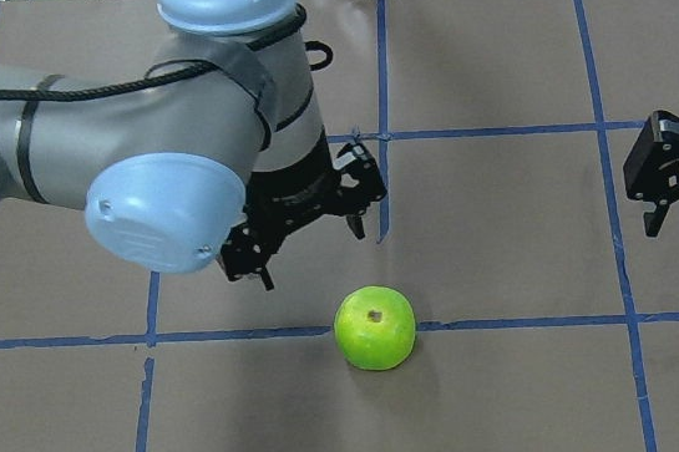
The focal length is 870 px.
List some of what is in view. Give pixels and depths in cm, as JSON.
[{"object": "green apple", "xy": [375, 328], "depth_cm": 81.2}]
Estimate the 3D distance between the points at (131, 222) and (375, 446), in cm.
43.2
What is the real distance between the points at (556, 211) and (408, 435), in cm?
29.8
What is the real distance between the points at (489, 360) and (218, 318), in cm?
28.0
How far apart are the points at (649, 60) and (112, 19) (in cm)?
65.2
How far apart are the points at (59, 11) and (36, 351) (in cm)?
46.8
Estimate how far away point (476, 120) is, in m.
0.986
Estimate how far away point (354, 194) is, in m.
0.733
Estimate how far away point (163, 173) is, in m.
0.449
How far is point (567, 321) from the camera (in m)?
0.873
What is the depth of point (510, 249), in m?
0.911
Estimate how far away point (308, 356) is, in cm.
87.3
